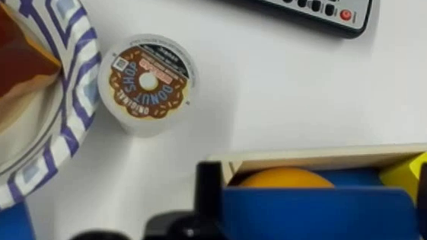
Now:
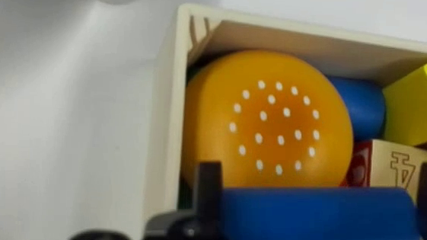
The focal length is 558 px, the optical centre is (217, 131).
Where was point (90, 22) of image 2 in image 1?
[132, 157]
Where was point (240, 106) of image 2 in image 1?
hidden
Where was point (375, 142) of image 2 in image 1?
hidden
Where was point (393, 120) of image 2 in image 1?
hidden
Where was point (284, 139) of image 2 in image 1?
out of view
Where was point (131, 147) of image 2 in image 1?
out of view
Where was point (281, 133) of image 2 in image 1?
out of view
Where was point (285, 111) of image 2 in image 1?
hidden
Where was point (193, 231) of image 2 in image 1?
on the gripper
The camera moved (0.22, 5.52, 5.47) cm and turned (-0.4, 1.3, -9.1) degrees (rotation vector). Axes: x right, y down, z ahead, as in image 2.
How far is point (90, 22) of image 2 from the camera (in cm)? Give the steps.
Match in image 1: (132, 157)
Lens distortion: small
Without the rotation = (132, 157) rotated by (0.4, -1.3, 9.1) degrees = (116, 138)
Disparity in y = 138 - 22 = 116 px
Pixels from centre = 138 - 131 = 7 px
Depth = (focal length * move down - pixels from centre * move ahead) / disparity = (558 * 5.52 - 7 * 5.47) / 116 = (3080.16 - 38.29) / 116 = 3041.87 / 116 = 26.2 cm
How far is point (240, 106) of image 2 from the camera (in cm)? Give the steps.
Match in image 1: hidden, so can't triangulate
Depth ≈ 21.1 cm
